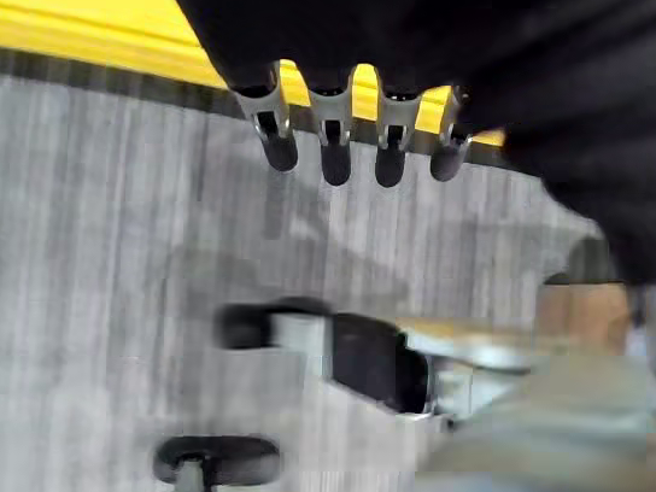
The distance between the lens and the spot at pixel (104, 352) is 56.6 cm.
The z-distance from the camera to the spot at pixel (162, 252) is 60.2 cm.
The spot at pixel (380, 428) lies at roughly 66.4 cm from the camera.
